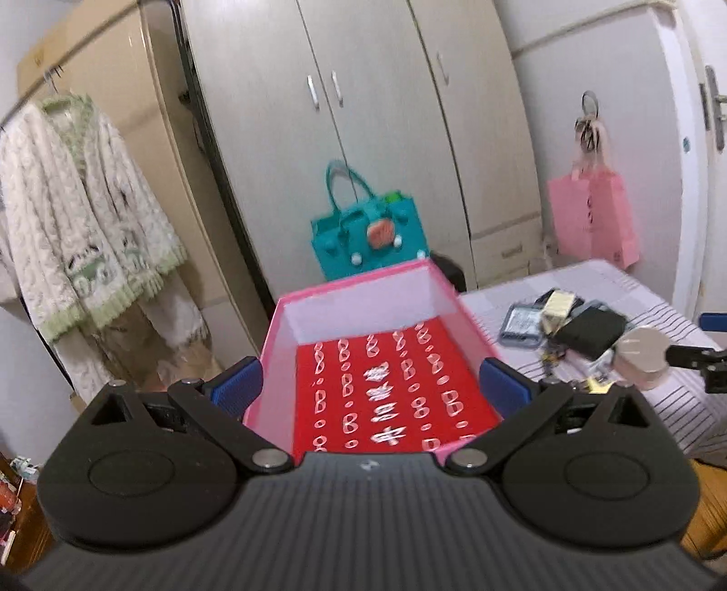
The distance from the camera to the point at (572, 363) is 13 inches.
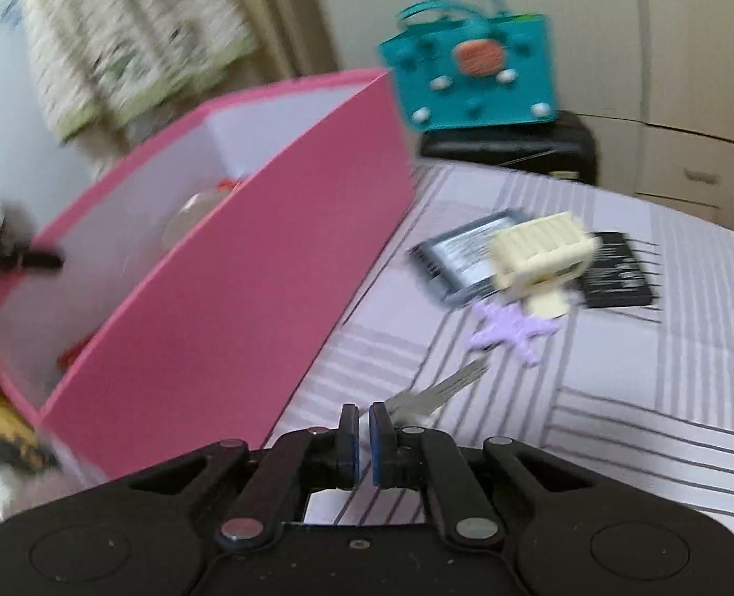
The distance from the camera to the point at (332, 27) is 30 inches.
